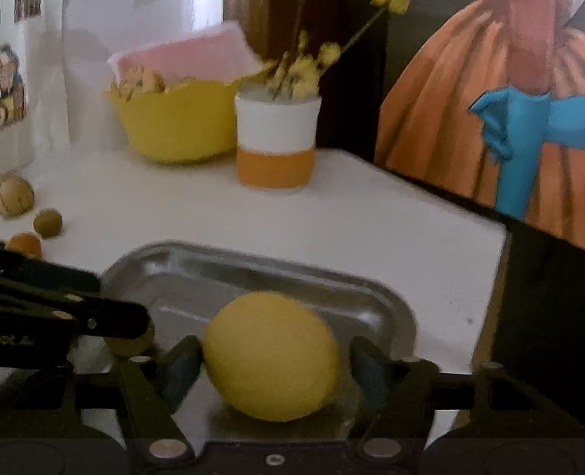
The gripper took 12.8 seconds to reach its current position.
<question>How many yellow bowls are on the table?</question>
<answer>One</answer>
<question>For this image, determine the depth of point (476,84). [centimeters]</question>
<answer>approx. 50 cm</answer>
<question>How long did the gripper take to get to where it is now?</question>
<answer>12.8 seconds</answer>
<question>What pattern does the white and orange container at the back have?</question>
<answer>Two horizontal bands, white above orange</answer>
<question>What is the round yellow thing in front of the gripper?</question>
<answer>It looks like a lemon</answer>
